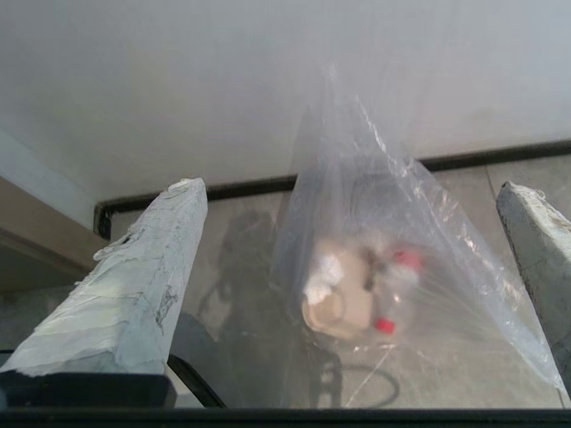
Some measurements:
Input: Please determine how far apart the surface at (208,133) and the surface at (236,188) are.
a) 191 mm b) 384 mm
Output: a
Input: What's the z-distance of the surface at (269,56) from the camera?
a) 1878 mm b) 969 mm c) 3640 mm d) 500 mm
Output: d
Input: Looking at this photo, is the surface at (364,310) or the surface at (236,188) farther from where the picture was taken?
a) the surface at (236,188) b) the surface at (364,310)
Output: a
